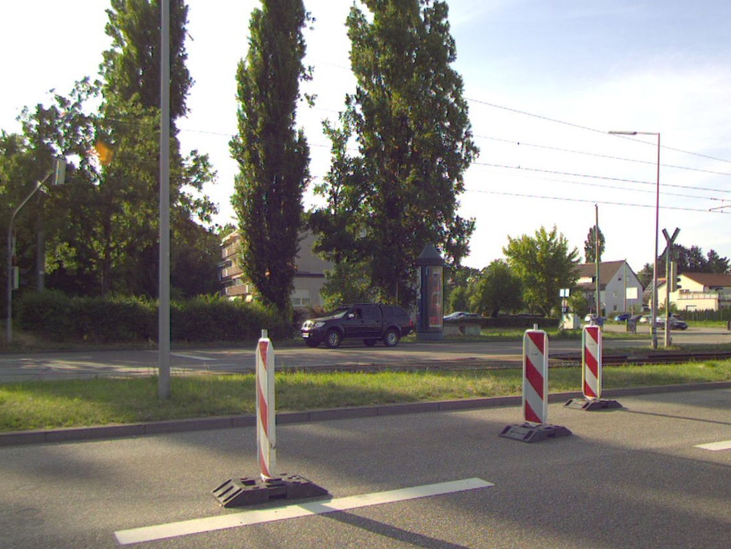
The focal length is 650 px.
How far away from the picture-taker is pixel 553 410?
908 cm

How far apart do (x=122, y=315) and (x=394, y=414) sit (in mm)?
21624

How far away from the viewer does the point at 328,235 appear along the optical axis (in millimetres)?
42943

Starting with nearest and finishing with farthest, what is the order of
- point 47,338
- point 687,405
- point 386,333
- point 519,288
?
point 687,405 → point 47,338 → point 386,333 → point 519,288

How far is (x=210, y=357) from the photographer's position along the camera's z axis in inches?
733

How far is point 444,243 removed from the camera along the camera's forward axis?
4423 centimetres

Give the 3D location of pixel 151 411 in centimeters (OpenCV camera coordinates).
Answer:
(-249, 153, 742)

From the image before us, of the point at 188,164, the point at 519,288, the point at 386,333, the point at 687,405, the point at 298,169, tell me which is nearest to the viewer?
the point at 687,405

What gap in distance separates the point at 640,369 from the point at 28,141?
21910 mm

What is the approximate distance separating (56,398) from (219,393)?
1988 mm

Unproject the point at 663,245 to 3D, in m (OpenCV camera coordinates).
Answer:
(12.10, -1.12, 26.52)

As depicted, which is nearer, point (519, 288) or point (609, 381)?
point (609, 381)

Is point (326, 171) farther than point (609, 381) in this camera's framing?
Yes

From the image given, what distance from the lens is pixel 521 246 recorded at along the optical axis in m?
67.7

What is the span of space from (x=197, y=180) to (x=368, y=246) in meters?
13.7

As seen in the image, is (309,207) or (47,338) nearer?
(47,338)

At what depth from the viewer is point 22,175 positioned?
78.3 ft

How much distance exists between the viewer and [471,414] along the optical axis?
822cm

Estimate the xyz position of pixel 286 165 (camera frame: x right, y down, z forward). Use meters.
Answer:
(-5.30, -6.94, 43.21)

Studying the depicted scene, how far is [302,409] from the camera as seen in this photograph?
318 inches

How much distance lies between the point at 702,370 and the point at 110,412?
10.9 m

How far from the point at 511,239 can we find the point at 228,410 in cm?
6447

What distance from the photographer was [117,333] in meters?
26.6
